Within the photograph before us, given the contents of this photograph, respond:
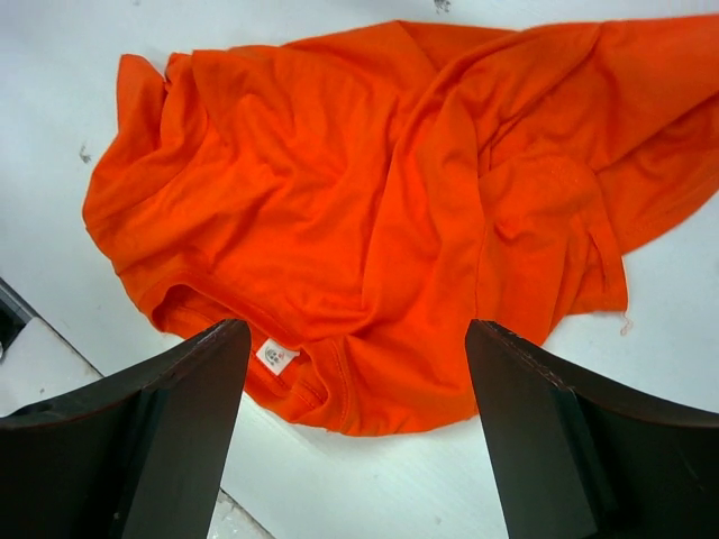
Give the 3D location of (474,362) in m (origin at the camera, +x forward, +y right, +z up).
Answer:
(0.142, 0.038, -0.030)

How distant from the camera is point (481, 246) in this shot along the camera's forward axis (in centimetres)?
30.0

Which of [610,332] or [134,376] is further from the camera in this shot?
[610,332]

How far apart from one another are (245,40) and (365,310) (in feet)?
0.906

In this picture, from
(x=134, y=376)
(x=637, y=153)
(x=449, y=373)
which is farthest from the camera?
(x=637, y=153)

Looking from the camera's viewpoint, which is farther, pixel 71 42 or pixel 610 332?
pixel 71 42

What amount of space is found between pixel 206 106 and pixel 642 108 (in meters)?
0.339

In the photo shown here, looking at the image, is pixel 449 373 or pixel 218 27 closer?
pixel 449 373

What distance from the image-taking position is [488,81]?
1.081 ft

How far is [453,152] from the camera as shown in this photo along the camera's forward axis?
0.311 meters

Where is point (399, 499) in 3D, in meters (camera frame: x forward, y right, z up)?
(0.331, 0.033, -0.174)

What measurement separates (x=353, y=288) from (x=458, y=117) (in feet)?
0.492

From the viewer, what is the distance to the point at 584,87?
33.3cm

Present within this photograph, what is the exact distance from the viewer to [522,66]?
1.083 ft

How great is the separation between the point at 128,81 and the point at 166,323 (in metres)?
0.215

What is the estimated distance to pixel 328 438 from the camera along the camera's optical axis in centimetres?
34.5

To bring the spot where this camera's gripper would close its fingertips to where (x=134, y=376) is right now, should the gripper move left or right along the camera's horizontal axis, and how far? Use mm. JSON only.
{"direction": "left", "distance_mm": 47}

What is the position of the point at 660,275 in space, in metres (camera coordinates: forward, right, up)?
(0.324, 0.225, -0.006)

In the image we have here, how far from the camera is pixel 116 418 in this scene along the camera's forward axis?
0.072 meters

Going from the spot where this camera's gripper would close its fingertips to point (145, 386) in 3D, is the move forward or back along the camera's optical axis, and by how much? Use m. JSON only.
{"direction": "back", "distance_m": 0.062}

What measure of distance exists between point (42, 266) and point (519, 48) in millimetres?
456

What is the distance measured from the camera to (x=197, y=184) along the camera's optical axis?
37.8cm

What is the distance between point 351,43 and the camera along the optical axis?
373 millimetres

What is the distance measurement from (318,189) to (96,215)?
185 mm

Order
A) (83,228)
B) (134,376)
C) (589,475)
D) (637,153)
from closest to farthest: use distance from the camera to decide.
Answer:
1. (589,475)
2. (134,376)
3. (637,153)
4. (83,228)

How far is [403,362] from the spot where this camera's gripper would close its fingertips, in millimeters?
180

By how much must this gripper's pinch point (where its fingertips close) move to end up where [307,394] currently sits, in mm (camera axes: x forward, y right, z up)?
(154, -33, -66)
